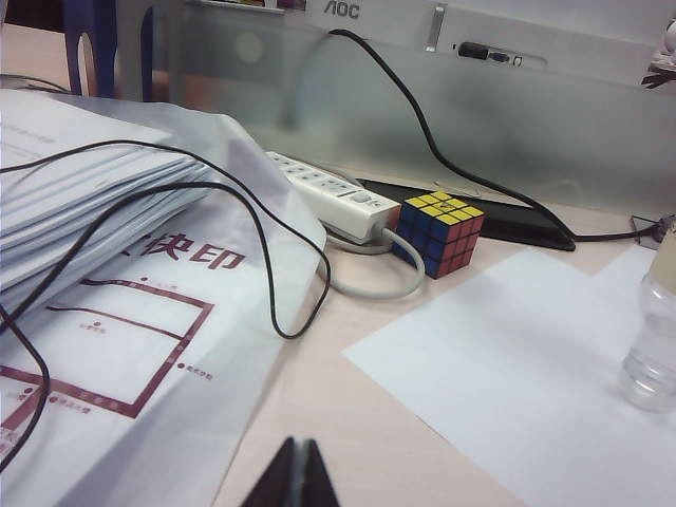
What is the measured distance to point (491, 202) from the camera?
62.9cm

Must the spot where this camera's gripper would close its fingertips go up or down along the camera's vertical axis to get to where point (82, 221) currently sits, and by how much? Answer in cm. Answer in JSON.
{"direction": "up", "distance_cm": 6.0}

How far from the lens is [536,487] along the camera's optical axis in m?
0.272

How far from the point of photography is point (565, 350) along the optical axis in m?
0.386

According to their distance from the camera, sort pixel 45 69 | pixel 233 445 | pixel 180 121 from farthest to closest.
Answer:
pixel 45 69, pixel 180 121, pixel 233 445

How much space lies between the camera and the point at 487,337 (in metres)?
0.385

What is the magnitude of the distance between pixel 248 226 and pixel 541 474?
0.280 meters

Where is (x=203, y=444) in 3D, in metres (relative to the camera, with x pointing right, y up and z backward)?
(-0.076, -0.101, -0.256)

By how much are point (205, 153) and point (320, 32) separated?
0.231 meters

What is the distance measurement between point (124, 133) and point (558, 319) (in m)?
0.410

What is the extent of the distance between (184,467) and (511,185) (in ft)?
1.874

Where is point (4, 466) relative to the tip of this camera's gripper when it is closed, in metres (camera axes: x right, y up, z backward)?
(-0.140, -0.055, -0.113)

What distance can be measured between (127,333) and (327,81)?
1.448 ft

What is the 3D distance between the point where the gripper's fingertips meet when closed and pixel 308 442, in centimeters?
19.4

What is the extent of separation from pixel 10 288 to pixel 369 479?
22.4cm

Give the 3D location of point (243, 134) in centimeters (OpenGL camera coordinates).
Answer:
(-10.4, 12.1, -48.3)

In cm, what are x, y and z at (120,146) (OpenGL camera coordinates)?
(-18.3, 8.8, -38.9)

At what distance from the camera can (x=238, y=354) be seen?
301 mm

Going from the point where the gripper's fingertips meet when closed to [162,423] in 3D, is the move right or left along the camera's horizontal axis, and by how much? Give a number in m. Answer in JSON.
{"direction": "left", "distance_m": 0.087}

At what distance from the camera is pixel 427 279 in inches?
17.67

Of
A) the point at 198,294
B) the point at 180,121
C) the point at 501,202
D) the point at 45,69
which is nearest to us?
the point at 198,294

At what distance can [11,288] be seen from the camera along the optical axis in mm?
267

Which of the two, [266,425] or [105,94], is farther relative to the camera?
[105,94]

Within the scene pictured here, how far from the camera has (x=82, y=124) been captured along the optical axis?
1.384ft

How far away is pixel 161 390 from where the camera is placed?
262 mm

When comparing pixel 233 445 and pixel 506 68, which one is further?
pixel 506 68
